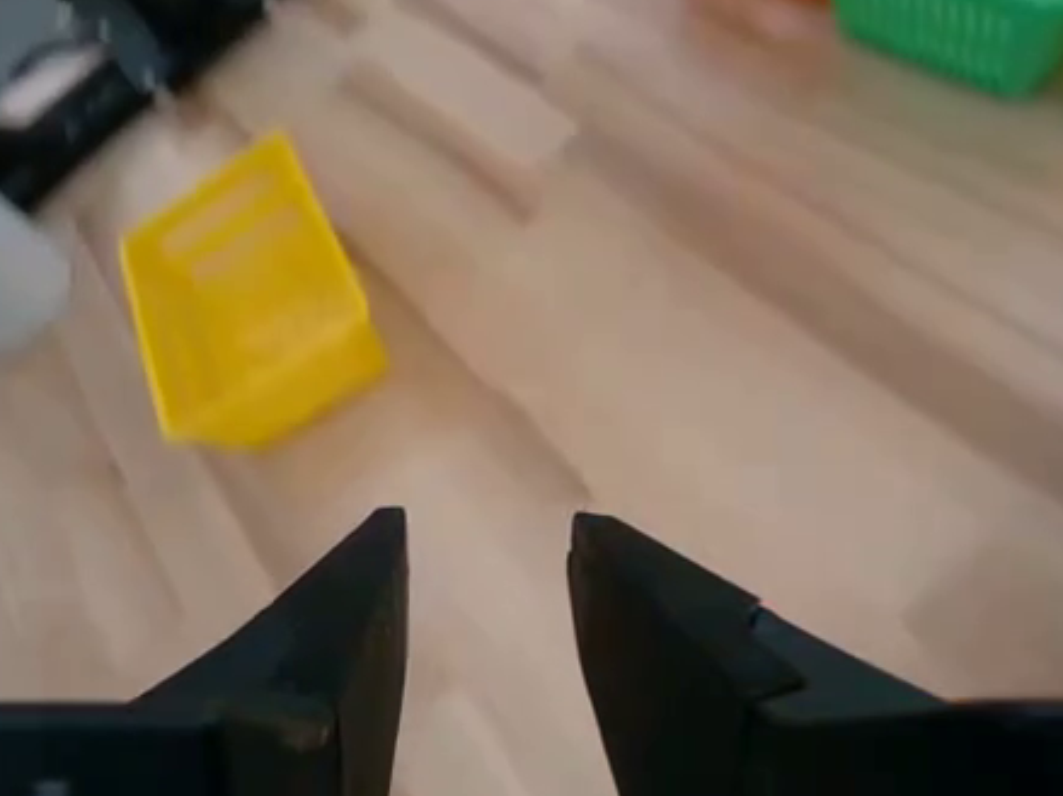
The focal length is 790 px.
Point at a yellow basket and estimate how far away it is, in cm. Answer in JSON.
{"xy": [260, 344], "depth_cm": 44.2}
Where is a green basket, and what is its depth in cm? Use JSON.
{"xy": [986, 20], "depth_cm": 30.4}
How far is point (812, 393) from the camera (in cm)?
31.7
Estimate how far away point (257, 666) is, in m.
0.063
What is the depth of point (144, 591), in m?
0.400
